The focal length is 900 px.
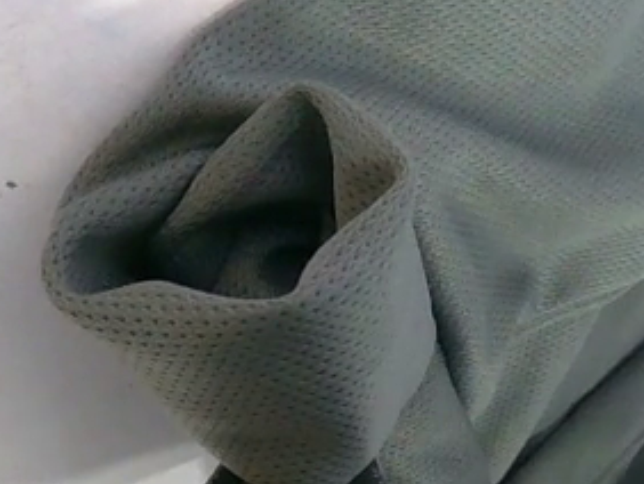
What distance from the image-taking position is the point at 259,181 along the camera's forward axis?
118 mm

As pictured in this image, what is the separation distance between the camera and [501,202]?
0.477 feet

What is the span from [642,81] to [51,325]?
4.08 inches

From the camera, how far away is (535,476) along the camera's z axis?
19.7 cm

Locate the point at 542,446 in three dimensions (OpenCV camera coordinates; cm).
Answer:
(5.0, 4.7, 19.9)

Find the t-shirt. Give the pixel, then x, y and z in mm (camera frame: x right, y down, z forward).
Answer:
[284, 339], at (-4, 11, 103)

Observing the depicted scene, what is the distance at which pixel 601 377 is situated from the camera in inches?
7.96

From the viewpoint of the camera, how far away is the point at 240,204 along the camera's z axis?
12.0cm

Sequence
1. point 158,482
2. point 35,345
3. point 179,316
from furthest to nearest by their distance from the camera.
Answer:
point 158,482 > point 35,345 > point 179,316

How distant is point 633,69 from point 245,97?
7.1cm

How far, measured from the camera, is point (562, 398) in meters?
0.195

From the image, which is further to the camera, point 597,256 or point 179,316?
point 597,256

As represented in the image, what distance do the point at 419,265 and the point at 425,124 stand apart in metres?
0.021

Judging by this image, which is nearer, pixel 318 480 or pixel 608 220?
pixel 318 480

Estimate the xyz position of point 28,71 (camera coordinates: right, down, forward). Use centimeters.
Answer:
(-3.4, -1.9, 10.6)

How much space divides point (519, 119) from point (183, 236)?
0.057 meters

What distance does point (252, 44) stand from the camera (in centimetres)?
11.6

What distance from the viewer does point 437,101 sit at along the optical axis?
133mm
